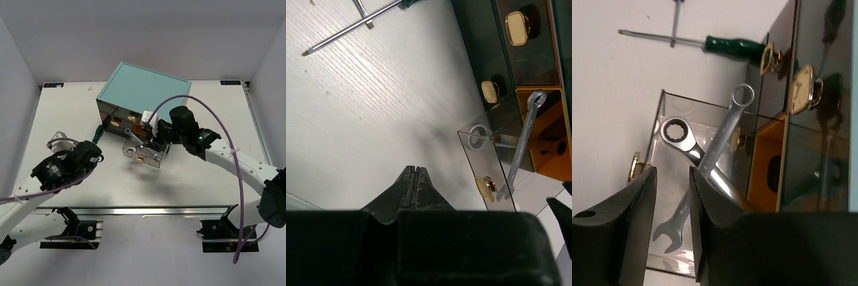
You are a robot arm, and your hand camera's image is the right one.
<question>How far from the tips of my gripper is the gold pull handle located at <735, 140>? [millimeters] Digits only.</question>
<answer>200</answer>
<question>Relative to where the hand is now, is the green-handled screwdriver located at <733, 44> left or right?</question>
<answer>right</answer>
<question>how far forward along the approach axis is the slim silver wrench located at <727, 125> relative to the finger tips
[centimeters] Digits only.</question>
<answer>8.1</answer>
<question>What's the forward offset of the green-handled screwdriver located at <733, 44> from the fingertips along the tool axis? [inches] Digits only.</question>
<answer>11.9</answer>
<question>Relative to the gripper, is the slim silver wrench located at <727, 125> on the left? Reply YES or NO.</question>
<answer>NO</answer>
